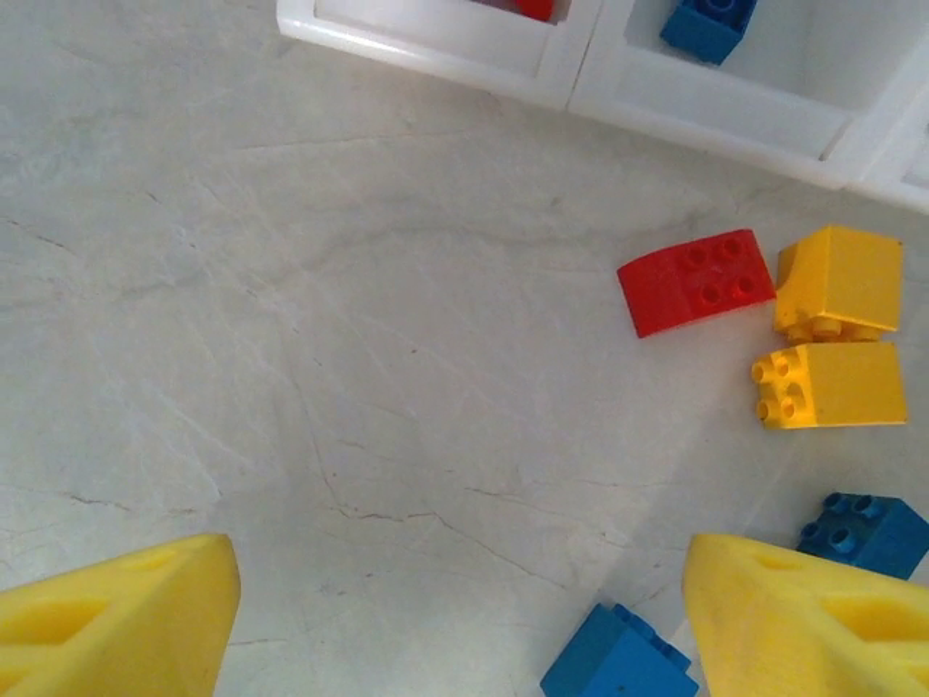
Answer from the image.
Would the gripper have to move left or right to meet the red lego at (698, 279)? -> right
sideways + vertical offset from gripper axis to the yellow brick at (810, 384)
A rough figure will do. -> right 0.13 m, down 0.03 m
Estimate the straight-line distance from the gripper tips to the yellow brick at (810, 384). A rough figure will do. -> 0.18 m
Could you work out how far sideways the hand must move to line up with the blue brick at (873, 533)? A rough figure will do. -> right 0.15 m
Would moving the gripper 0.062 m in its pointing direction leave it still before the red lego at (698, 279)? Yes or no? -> yes
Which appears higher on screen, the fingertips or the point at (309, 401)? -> the point at (309, 401)
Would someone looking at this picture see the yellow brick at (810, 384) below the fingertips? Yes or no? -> no
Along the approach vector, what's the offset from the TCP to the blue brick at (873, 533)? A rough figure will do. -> 0.09 m
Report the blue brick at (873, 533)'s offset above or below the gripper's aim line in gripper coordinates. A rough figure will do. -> down 0.08 m
